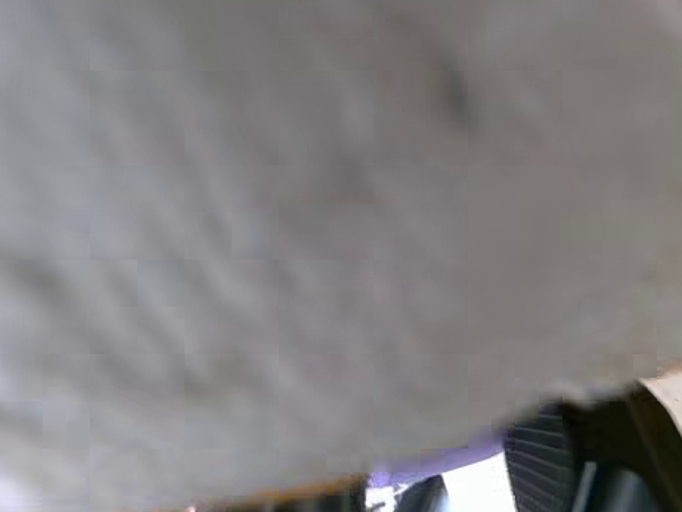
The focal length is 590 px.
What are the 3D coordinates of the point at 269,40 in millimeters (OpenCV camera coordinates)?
(-6, -19, 51)

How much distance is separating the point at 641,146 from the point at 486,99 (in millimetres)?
17

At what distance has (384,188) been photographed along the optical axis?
0.182 ft

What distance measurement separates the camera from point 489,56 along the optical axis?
54 mm

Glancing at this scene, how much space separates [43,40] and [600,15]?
0.050 m

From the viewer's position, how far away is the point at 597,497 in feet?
0.207

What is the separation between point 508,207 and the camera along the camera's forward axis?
0.057 metres

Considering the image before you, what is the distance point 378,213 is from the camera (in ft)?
0.185

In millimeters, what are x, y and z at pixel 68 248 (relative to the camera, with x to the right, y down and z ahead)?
(-25, -1, 55)

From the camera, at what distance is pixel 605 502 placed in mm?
63

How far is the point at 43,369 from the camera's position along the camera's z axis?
57mm

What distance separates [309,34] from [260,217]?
17 millimetres

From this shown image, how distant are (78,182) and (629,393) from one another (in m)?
0.063

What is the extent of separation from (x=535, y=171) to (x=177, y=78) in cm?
3.5

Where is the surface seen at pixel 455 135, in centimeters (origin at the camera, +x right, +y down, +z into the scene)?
(1.1, -1.2, 5.5)

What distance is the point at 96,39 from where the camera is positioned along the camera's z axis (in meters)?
0.049

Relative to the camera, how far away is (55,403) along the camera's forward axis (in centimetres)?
5.9
